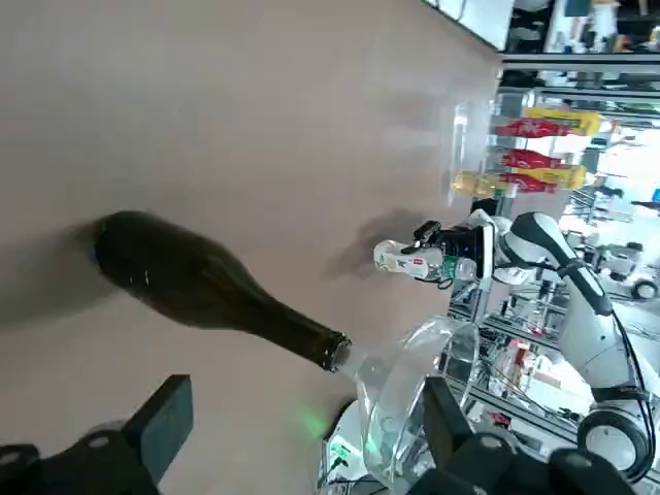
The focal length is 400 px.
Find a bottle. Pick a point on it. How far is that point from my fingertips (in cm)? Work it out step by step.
Where the fingertips would meet: pixel (310, 383), depth ≈ 15.6 cm
Bottle: pixel (179, 272), depth ≈ 35.8 cm
Forward = object depth - fingertip depth = 35.8 - 15.6 = 20.2 cm
Right of the fingertips ≈ -12.8 cm
Down from the fingertips ≈ -3.3 cm
Straight-line distance = sqrt(forward^2 + right^2 + down^2) = sqrt(20.2^2 + (-12.8)^2 + (-3.3)^2) = 24.1 cm
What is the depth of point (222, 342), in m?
0.614
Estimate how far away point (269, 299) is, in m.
0.339
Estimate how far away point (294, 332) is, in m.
0.307
